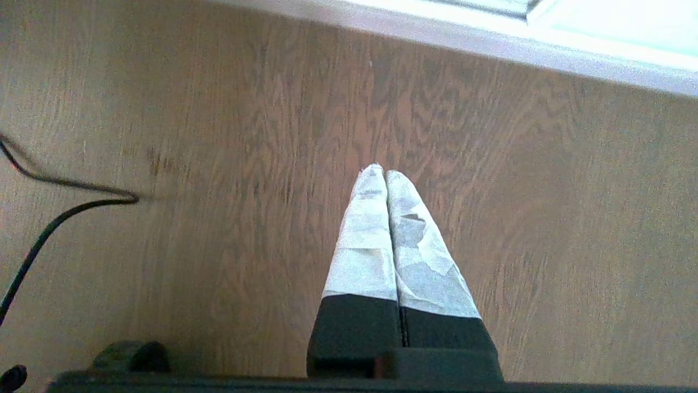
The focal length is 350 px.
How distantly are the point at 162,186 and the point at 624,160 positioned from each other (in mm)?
727

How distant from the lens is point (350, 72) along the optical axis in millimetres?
537

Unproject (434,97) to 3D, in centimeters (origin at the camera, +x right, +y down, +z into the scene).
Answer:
(12.7, -15.4, 53.9)

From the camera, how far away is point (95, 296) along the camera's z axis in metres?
0.57

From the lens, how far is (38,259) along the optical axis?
1.842 feet

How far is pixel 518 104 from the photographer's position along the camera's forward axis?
0.54 m

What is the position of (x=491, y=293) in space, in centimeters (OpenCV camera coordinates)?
(22.4, 15.4, 56.4)

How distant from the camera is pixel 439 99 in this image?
540mm

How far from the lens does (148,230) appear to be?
1.829 ft

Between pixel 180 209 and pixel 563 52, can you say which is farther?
pixel 180 209

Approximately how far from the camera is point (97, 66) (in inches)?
21.24

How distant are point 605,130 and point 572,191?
0.347ft

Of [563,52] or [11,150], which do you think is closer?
[563,52]

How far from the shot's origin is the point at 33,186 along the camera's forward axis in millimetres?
552

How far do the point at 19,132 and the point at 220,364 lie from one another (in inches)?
19.24

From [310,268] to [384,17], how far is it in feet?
1.27

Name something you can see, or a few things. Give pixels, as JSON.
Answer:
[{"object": "black cable", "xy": [54, 225]}]
